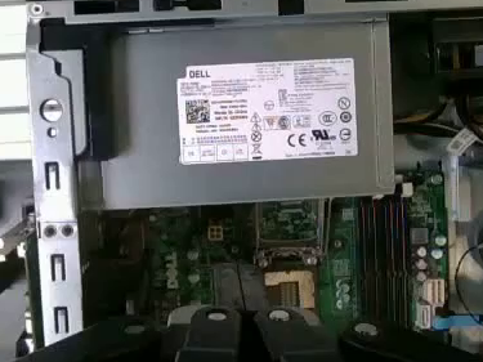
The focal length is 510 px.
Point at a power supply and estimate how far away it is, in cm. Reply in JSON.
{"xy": [238, 110], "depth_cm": 22.2}
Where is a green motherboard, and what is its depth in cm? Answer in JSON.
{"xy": [214, 251], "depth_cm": 36.9}
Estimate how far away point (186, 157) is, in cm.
22.3
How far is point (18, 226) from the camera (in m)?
0.32
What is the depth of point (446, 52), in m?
0.23
